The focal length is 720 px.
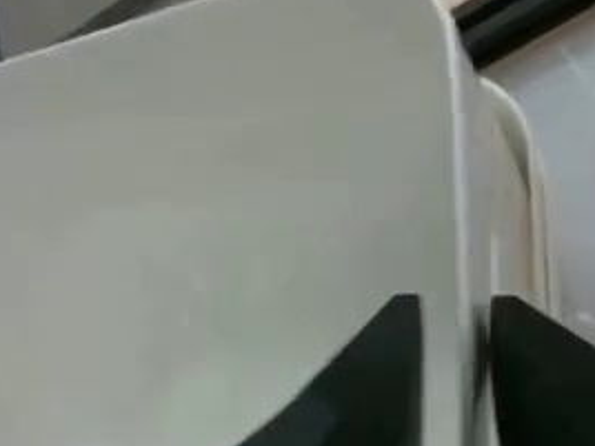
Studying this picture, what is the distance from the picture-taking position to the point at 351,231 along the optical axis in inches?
7.52

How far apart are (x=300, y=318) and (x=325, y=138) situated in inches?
1.96

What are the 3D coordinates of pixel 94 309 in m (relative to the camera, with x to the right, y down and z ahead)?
(-0.061, 0.026, 0.230)

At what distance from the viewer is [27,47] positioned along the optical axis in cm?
171.6

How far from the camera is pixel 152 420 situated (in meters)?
0.218

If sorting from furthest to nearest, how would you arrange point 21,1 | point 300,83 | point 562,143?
point 21,1
point 562,143
point 300,83

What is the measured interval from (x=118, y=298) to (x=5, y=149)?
0.180 feet

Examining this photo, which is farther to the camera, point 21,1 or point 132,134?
point 21,1

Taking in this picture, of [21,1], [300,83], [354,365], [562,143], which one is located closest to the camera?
[354,365]

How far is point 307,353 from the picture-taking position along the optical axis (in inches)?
7.77

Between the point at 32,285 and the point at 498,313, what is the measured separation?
178 mm

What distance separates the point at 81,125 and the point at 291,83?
67mm

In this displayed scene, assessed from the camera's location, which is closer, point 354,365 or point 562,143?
point 354,365

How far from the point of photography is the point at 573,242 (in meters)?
0.277

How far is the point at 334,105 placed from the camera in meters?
0.181

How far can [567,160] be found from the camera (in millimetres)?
291

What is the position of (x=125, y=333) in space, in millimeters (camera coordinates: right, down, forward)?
(-51, 33, 225)

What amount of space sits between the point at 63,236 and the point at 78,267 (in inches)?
0.42

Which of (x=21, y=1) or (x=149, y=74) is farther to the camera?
(x=21, y=1)

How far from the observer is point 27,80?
207mm

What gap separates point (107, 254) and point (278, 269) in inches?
2.26

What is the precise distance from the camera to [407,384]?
2.97 inches

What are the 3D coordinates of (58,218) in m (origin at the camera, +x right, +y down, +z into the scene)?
(-0.072, -0.002, 0.231)
